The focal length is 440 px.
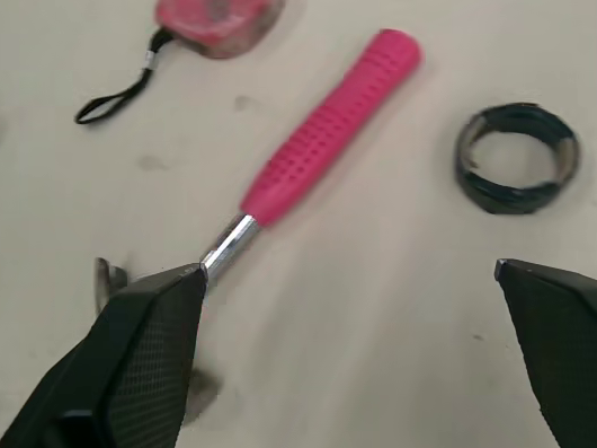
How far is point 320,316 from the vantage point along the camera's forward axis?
16.5 cm

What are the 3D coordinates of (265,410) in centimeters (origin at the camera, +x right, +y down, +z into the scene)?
(-1.2, 6.7, 15.7)

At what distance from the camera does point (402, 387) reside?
0.475ft

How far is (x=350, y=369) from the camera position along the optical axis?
6.09 inches

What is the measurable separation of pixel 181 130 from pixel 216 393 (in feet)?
0.406

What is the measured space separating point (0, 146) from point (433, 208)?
0.227m

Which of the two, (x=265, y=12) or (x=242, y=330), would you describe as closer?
(x=242, y=330)

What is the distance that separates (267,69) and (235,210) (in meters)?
0.075

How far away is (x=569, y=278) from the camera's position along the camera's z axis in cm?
8.0

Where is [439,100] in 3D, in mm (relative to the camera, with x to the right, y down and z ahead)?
(60, -52, 186)

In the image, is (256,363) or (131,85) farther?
(131,85)

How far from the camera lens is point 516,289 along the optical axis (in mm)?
94

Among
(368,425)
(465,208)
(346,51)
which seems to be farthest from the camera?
(346,51)

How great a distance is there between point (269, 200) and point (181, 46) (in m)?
0.118

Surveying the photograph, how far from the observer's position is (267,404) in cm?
15.8

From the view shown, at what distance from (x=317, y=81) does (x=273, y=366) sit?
0.128 meters

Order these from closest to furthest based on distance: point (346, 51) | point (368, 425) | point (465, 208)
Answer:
1. point (368, 425)
2. point (465, 208)
3. point (346, 51)

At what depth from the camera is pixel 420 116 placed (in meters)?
0.186

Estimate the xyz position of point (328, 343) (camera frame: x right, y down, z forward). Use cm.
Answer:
(1.1, 4.4, 16.1)

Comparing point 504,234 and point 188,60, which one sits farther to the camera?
point 188,60

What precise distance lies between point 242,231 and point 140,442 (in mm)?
117

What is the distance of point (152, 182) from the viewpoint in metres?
0.209

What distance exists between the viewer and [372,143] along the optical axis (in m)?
0.187
